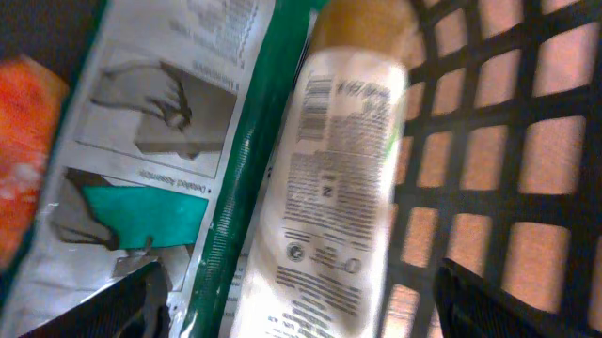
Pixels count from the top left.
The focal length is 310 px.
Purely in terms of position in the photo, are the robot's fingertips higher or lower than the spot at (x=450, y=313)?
Higher

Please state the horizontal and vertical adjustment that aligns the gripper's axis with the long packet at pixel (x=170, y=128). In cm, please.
5.3 centimetres left; 3.3 centimetres up

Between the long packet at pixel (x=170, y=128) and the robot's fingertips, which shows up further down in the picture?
The robot's fingertips

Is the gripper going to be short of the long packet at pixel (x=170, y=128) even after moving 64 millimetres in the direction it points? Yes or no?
No

